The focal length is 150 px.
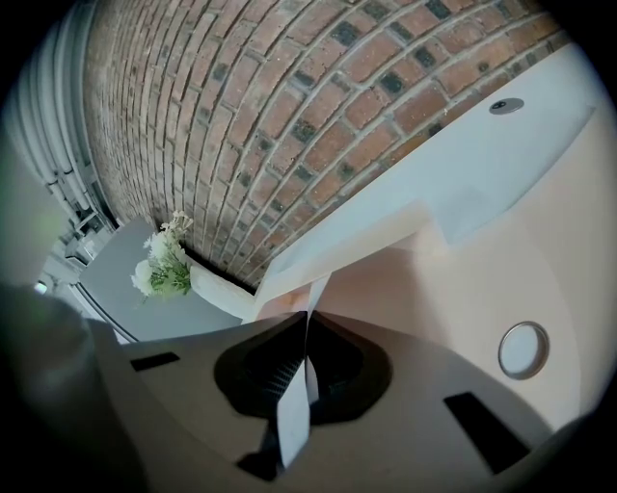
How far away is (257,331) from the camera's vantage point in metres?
0.071

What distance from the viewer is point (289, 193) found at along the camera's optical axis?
35.7 cm

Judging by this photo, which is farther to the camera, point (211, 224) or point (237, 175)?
point (211, 224)

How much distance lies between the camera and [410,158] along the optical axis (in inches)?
8.17

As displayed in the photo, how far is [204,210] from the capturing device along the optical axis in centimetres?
48.1

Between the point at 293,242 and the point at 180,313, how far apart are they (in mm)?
648

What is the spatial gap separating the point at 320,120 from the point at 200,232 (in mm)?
679

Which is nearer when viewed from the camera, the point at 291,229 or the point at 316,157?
the point at 316,157

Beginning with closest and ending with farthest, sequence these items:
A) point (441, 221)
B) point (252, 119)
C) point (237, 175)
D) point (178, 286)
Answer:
point (441, 221) → point (252, 119) → point (178, 286) → point (237, 175)

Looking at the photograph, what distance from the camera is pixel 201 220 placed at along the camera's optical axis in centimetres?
52.9

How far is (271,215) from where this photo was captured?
1.388 feet

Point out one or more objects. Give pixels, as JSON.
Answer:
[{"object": "sheet", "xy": [291, 413]}, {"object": "folder", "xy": [464, 279]}, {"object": "round snap button", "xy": [523, 350]}]

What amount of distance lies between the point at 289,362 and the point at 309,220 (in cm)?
35.3

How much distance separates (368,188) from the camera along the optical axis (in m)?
0.279

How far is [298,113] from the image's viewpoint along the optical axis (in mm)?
223

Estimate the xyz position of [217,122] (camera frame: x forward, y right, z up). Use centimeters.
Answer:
(25.2, -21.6, 28.5)

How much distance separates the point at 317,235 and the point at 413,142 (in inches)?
11.25

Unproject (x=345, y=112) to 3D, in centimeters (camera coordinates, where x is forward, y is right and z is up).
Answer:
(20.6, 6.7, 23.6)
